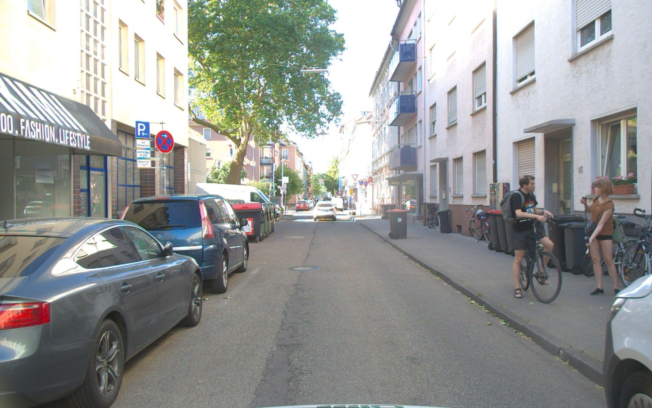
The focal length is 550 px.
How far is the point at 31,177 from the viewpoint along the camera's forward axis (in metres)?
13.7

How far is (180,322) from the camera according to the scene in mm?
6286

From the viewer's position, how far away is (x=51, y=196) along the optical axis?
527 inches

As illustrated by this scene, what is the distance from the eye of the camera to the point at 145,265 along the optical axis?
17.2 feet

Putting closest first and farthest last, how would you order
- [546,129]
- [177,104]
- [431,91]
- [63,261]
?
[63,261] → [546,129] → [177,104] → [431,91]

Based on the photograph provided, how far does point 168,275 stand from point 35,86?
8.28 meters

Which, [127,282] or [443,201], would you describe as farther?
[443,201]

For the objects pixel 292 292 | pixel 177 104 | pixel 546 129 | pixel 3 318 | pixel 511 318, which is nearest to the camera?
pixel 3 318

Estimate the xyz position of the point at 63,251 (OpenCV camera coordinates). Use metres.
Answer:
(-1.95, 0.35, 3.99)

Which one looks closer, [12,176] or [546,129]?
[546,129]

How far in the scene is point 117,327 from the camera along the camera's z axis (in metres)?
4.20

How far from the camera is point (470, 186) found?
64.9 feet

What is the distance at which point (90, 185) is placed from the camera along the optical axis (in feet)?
48.3

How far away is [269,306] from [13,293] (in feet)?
15.7

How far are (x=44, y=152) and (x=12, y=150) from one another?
0.79m

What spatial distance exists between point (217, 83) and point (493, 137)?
25637 millimetres

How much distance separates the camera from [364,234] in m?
25.0

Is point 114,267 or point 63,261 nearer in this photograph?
point 63,261

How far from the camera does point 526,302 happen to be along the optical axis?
307 inches

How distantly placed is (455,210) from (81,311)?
19.6 metres

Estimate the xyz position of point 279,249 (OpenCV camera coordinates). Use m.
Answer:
(-1.62, 1.46, 17.35)

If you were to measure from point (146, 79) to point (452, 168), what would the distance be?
12241mm

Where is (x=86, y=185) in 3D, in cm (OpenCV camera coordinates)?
(-664, -39, 1486)
